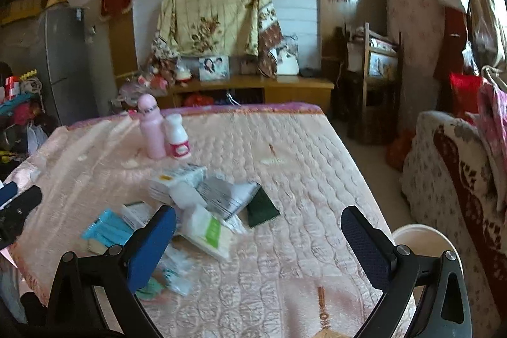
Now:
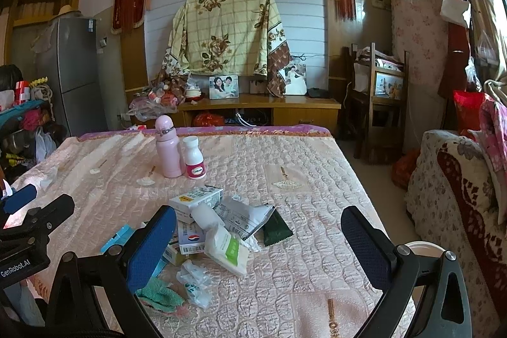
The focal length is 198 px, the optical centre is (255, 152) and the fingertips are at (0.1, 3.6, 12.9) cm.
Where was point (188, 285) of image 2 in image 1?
[165, 271]
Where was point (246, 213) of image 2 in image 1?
[228, 191]
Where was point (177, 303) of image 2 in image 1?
[155, 290]
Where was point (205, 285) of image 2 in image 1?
[184, 270]
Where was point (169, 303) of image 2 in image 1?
[148, 290]
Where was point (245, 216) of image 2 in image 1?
[226, 194]
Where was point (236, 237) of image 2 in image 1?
[217, 218]
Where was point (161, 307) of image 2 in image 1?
[139, 294]
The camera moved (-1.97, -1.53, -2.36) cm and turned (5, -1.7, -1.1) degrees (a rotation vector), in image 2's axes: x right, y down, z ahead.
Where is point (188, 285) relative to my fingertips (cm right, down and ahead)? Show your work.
In image 1: (165, 271)
Lens distortion: too large to triangulate
Depth by eye: about 20.6 cm
Right of the camera: about -8.9 cm
Down from the camera: about 17.7 cm
From the fingertips = (right, down, depth) - fingertips = (-8.9, 17.7, 20.6) - (0.1, 3.6, 12.9) = (-9.0, 14.1, 7.7) cm
Between the fingers? no
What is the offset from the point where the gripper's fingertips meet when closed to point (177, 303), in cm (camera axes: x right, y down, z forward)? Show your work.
In image 1: (155, 290)
Lens distortion: too large to triangulate
Depth by eye: about 18.9 cm
Right of the camera: about -10.4 cm
Down from the camera: about 20.0 cm
From the fingertips = (right, down, depth) - fingertips = (-10.4, 20.0, 18.9) - (0.1, 3.6, 12.9) = (-10.5, 16.4, 6.0) cm
Between the fingers? no
